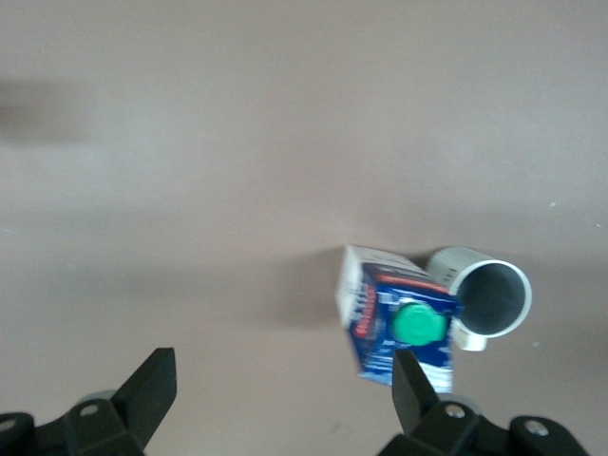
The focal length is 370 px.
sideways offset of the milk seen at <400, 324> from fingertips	right: 7.8 centimeters
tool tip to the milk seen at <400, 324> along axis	10.0 centimeters
